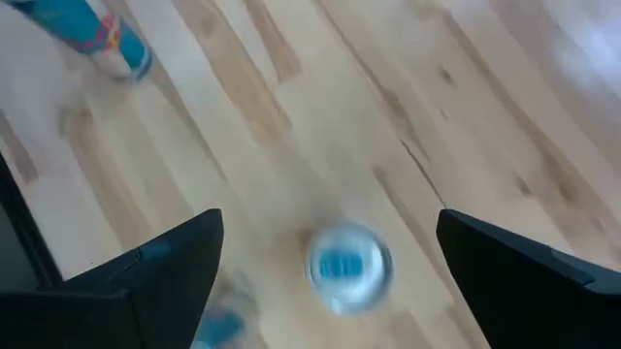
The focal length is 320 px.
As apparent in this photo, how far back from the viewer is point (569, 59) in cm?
35.1

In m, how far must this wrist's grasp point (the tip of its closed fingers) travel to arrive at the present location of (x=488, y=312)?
0.049

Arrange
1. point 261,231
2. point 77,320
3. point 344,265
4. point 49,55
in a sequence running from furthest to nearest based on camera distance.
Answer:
point 49,55 > point 261,231 > point 344,265 > point 77,320

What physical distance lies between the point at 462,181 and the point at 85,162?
393 millimetres

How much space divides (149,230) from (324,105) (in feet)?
0.724

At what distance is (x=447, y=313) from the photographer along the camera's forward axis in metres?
0.311

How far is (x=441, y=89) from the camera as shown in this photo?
0.344 metres

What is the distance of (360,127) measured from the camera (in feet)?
1.105

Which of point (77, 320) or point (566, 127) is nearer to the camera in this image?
point (77, 320)

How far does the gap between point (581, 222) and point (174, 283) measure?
403mm

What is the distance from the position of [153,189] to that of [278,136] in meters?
0.140

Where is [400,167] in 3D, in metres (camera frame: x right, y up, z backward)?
(0.094, 0.006, -0.332)

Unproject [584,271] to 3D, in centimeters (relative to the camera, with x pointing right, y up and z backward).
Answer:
(5.7, -2.0, -6.5)

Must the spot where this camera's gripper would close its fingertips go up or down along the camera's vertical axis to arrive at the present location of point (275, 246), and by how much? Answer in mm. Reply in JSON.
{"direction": "down", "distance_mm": 55}

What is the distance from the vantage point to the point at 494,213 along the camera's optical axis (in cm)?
32.6

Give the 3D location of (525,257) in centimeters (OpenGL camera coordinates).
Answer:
(4.9, -1.9, -7.1)

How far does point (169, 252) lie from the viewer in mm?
73

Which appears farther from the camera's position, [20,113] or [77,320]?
[20,113]

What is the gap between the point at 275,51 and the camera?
34.8 cm

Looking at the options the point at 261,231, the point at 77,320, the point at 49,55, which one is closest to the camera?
the point at 77,320

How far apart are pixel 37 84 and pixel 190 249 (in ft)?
1.266

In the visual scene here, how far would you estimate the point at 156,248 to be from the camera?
7.5 centimetres

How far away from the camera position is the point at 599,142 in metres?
0.338

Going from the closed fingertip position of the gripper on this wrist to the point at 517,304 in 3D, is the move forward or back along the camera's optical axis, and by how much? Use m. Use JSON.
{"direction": "back", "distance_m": 0.036}

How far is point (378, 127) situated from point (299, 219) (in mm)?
128

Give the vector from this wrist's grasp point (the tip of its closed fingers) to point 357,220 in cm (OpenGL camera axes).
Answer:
(3.8, -2.9, -21.4)
